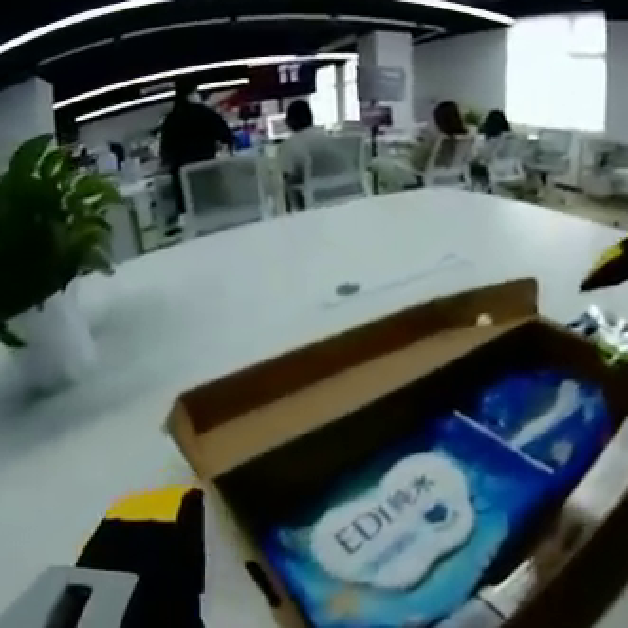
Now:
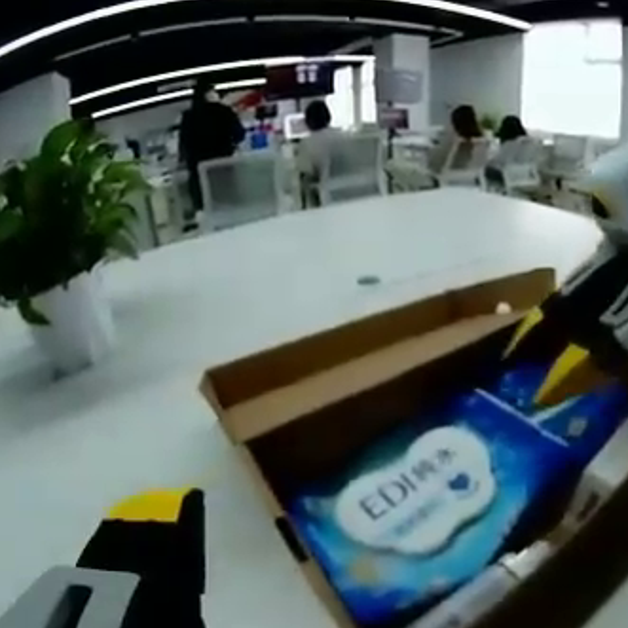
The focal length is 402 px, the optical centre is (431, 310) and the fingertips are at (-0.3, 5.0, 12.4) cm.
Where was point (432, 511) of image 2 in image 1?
[408, 544]
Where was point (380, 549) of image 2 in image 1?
[356, 583]
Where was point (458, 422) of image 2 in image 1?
[435, 447]
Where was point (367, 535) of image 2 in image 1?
[343, 570]
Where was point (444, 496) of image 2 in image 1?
[421, 528]
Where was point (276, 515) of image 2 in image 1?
[246, 558]
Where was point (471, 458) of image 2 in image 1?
[449, 486]
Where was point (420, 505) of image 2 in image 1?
[396, 538]
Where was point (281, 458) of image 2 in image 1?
[255, 488]
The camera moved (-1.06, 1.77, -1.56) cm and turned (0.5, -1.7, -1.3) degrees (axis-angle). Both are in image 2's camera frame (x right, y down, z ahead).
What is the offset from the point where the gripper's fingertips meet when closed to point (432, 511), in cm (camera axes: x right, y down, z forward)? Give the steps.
In image 1: (408, 544)
Lens distortion: too large to triangulate
Estimated depth ≈ 22.4 cm
Right of the camera ≈ 0.0 cm
Down from the camera ≈ 12.2 cm
From the fingertips = (right, down, depth) − fingertips = (0.0, 12.2, 22.4) − (-0.3, 5.0, 12.4) = (0.3, 7.2, 10.0) cm
Would the fingertips close on that exact spot? no
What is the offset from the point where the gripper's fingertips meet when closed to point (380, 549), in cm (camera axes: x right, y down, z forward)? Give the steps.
In image 1: (356, 583)
Lens distortion: too large to triangulate
Estimated depth ≈ 20.3 cm
Right of the camera ≈ -3.0 cm
Down from the camera ≈ 13.9 cm
From the fingertips = (right, down, depth) − fingertips = (-3.0, 13.9, 20.3) − (-0.3, 5.0, 12.4) = (-2.7, 8.9, 7.9) cm
Would the fingertips close on that exact spot? no
